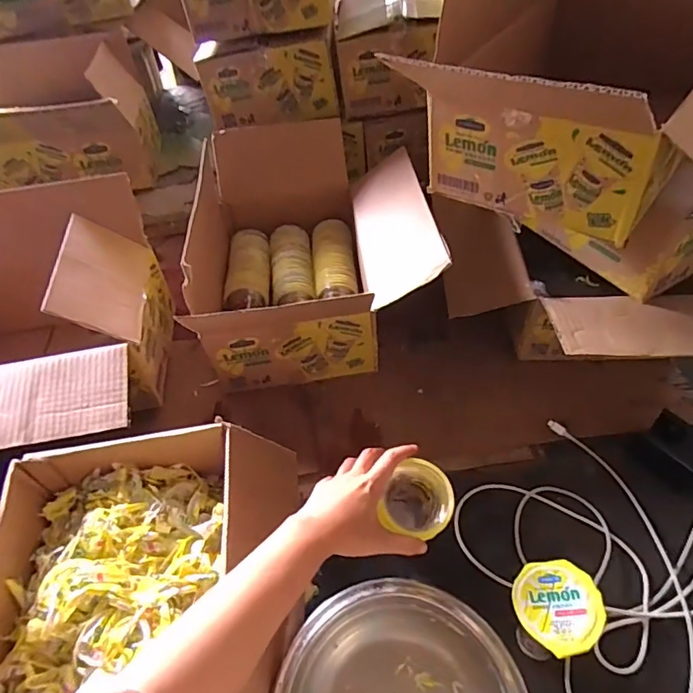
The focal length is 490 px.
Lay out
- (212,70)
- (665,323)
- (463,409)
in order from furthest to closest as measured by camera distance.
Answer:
(212,70) > (463,409) > (665,323)

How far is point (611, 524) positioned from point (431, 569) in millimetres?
222

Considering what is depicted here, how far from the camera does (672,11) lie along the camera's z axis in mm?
568

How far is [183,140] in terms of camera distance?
131.4 cm

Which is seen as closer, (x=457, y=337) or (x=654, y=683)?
(x=654, y=683)

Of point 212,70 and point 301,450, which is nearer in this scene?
point 301,450

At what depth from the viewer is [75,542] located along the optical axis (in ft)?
1.710

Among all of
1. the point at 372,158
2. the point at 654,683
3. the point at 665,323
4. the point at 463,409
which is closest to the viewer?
the point at 654,683

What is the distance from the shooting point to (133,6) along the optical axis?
1.220 m

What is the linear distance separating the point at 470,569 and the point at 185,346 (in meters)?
0.557

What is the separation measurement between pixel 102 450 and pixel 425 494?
38.6 centimetres

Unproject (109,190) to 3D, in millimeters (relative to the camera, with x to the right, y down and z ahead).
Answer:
(-370, -245, 771)

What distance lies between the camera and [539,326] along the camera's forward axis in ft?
2.336

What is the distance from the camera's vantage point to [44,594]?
477 mm

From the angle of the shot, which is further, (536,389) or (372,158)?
(372,158)

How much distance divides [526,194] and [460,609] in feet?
1.473

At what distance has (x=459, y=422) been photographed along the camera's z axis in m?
0.696

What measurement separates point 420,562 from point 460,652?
105 mm

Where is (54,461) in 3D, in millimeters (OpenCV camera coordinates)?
(-328, 129, 554)

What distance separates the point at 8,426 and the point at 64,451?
8.6 cm

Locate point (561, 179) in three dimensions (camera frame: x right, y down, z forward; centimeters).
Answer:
(22.7, -17.7, 51.9)

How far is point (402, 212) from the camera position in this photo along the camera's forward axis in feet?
2.432

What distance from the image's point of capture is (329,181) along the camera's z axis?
89.2 cm
